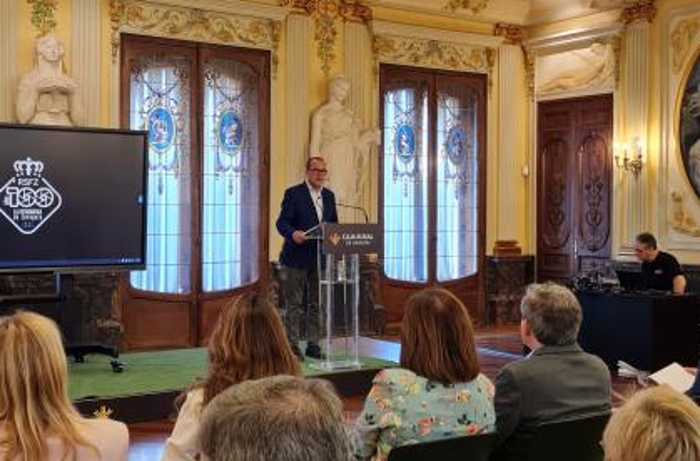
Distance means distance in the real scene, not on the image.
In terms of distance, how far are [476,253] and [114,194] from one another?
4.95 meters

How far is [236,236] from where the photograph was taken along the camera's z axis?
9.05 metres

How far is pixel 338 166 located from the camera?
9414 mm

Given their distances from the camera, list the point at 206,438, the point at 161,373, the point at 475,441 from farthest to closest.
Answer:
1. the point at 161,373
2. the point at 475,441
3. the point at 206,438

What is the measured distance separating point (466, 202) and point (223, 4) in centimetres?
381

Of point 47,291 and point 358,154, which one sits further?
point 358,154

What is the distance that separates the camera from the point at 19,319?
221cm

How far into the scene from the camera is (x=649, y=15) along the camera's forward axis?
9.87 metres

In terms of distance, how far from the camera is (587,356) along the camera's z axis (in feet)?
10.3

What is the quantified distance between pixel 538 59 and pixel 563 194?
1717 mm

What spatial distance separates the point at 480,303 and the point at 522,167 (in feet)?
5.80

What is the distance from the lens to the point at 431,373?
2.80 metres

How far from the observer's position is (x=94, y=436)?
222cm

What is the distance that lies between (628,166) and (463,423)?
7.77 metres

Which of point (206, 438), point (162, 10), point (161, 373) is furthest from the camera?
point (162, 10)

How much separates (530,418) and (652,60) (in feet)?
25.5

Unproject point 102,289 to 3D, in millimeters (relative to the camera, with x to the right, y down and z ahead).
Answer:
(-2210, 529, 8119)

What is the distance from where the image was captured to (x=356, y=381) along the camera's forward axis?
689 cm

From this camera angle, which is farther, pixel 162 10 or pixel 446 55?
pixel 446 55

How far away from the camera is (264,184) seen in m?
9.11

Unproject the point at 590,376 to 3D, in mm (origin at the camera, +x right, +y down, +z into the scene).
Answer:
(794, 482, 3068)

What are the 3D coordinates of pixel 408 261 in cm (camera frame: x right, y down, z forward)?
(65, 34, 1029)

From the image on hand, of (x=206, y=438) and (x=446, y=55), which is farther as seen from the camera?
(x=446, y=55)
